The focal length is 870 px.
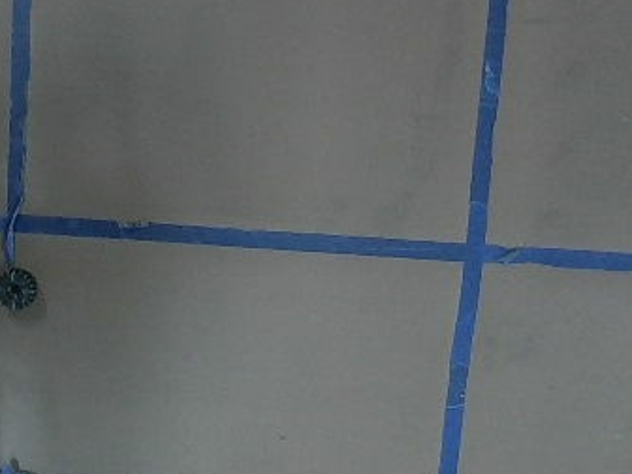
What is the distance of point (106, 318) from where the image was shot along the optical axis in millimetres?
467

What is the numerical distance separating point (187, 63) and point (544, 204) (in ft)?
0.66

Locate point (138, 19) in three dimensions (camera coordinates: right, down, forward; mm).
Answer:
(-92, -112, 457)

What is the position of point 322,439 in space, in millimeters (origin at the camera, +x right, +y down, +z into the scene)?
(4, 112, 481)

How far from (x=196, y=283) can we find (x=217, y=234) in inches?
1.13

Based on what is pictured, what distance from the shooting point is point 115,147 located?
46.0cm

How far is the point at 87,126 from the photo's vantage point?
45.9cm

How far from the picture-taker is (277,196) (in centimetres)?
46.9

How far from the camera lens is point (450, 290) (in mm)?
480

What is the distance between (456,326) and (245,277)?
0.12 metres

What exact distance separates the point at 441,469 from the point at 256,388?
4.44 inches

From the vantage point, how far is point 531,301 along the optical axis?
1.588 feet

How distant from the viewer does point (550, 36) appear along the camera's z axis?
474 mm

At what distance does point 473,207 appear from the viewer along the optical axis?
0.48 m

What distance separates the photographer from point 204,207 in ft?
1.53

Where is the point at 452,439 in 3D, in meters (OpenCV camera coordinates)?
(0.076, 0.112, 0.487)

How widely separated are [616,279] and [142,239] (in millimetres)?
255

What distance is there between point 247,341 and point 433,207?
0.401 feet
